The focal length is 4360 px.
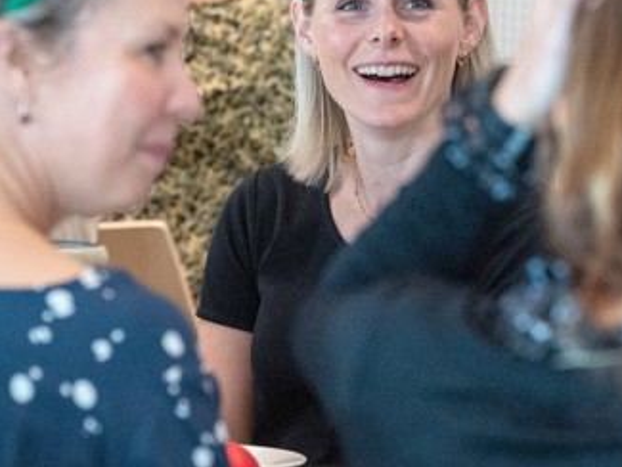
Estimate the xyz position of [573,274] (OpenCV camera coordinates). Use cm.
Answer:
(19, 3, 320)

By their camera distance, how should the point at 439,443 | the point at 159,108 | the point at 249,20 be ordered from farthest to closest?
the point at 249,20 > the point at 159,108 > the point at 439,443

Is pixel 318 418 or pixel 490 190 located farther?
pixel 318 418

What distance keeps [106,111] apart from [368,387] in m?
0.54

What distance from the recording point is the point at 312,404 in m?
5.88

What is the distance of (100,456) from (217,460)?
0.39ft

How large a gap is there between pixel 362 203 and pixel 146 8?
228 centimetres

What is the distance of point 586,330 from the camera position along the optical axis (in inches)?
121

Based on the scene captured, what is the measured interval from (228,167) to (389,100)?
288cm

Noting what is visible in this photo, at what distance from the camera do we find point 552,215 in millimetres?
3125

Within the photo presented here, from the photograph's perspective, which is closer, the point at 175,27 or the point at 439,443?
the point at 439,443

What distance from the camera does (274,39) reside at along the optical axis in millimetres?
8683

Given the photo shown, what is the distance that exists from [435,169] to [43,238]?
0.42 metres

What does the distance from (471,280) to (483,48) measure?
3.59 ft

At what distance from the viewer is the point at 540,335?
3.10 metres

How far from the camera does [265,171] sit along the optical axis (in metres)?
6.12

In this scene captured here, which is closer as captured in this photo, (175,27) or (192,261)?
(175,27)

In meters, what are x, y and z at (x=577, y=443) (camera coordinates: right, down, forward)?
(0.19, 0.15, 3.07)

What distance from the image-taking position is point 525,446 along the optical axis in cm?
310

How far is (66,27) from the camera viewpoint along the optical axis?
3.65 meters

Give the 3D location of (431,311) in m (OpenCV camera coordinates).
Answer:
(0.09, 0.06, 3.21)

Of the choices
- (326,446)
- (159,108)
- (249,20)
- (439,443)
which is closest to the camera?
(439,443)

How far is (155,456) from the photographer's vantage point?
3.39 meters
